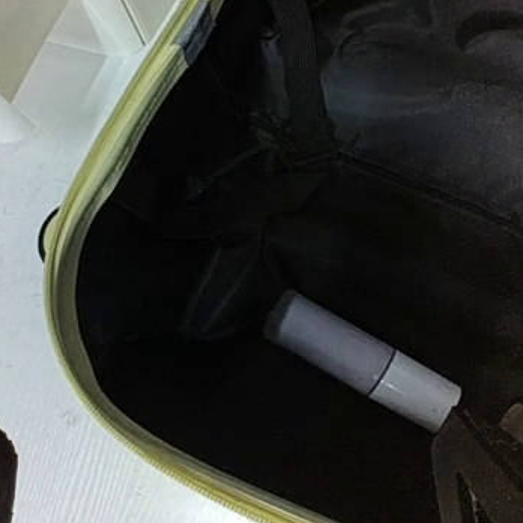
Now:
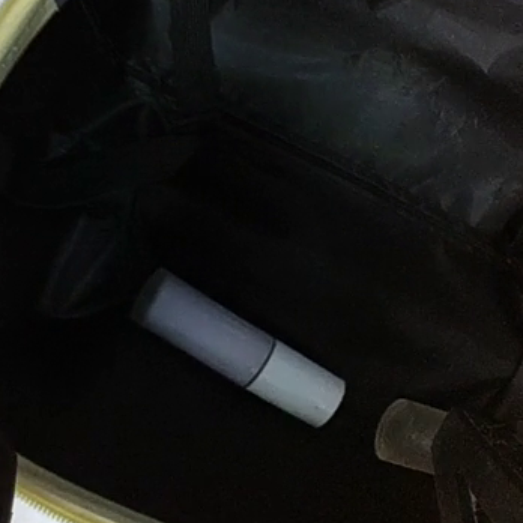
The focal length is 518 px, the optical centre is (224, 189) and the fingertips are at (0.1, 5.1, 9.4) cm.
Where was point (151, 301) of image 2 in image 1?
[281, 319]
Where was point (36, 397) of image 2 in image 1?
[178, 399]
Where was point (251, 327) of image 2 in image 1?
[373, 339]
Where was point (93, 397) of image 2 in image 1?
[229, 402]
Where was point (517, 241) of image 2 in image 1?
out of view
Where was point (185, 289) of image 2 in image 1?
[312, 307]
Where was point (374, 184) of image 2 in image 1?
[478, 205]
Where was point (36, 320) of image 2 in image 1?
[179, 337]
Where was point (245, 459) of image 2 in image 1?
[366, 459]
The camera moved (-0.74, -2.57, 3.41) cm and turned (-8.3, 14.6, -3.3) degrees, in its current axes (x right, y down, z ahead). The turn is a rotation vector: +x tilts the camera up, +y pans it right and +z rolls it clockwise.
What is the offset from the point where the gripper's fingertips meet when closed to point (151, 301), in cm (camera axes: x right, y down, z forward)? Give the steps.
In image 1: (281, 319)
Lens distortion: small
Without the rotation = (281, 319) rotated by (8.3, -14.6, 3.3) degrees = (143, 241)
Parallax in y = 241 − 301 = -60 px
Pixels from centre = 241 − 189 = 52 px
Depth = (focal length × move down − pixels from centre × move ahead) ÷ parallax = (518 × (-2.57) − 52 × 3.41) ÷ (-60) = (-1331.26 − 177.32) ÷ (-60) = -1508.58 ÷ (-60) = 25.1 cm
Right of the camera ≈ -3.6 cm
Down from the camera ≈ 5.6 cm
From the fingertips = (right, down, depth) − fingertips = (-3.6, 5.6, 25.1) − (0.1, 5.1, 9.4) = (-3.7, 0.5, 15.7) cm
Between the fingers? no
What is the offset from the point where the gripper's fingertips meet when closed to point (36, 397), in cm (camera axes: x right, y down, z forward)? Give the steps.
In image 1: (178, 399)
Lens distortion: too large to triangulate
Estimated depth ≈ 19.9 cm
Right of the camera ≈ -8.0 cm
Down from the camera ≈ 8.9 cm
From the fingertips = (right, down, depth) − fingertips = (-8.0, 8.9, 19.9) − (0.1, 5.1, 9.4) = (-8.1, 3.8, 10.5) cm
Between the fingers? no
